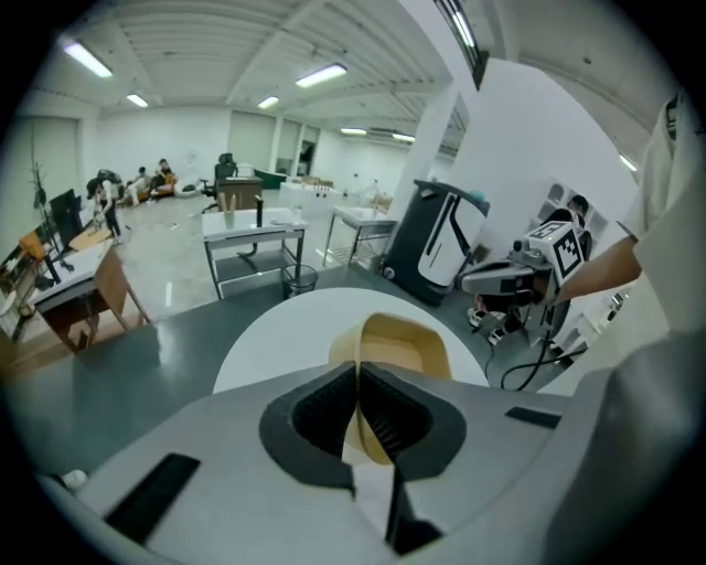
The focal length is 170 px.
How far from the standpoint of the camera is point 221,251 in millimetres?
1762

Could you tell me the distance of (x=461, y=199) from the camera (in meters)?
1.15

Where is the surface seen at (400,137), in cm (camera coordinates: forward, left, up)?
(385.0, -129.7, 409.3)

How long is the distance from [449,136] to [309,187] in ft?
12.04

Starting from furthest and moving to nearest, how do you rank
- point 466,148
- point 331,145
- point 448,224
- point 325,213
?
point 331,145 → point 325,213 → point 466,148 → point 448,224

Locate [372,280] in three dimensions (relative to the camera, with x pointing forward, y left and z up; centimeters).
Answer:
(171.7, -17.1, -1.5)

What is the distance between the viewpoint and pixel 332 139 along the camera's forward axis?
16.009ft

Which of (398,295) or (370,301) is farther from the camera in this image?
(398,295)

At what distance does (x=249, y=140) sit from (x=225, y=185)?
356.3 centimetres

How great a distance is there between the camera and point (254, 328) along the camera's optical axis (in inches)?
10.48

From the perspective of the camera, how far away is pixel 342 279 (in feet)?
5.30

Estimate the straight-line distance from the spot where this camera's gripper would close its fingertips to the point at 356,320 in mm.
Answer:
244

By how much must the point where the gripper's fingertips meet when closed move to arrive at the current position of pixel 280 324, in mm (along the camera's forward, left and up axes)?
(181, 149, -32)

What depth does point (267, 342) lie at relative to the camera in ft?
0.83

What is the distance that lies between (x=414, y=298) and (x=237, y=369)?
1.64 meters

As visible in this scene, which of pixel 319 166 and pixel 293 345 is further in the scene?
pixel 319 166

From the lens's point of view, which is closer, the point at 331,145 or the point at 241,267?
the point at 241,267

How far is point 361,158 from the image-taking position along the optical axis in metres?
5.05

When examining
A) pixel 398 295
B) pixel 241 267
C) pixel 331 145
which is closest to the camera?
pixel 241 267

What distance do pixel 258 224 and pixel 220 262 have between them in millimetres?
513

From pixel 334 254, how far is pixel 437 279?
147.5cm

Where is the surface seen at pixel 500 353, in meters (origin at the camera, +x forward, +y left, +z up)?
(1.290, -1.462, -0.755)

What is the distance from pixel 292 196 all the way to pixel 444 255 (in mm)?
3307

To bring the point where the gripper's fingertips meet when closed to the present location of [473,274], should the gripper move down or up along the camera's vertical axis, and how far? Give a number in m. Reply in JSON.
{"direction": "up", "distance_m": 0.061}

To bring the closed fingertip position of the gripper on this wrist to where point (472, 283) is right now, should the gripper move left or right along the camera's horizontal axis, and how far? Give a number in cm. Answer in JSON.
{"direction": "right", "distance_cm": 15.8}

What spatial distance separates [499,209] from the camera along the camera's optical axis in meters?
1.84

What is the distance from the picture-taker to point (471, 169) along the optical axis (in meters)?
1.93
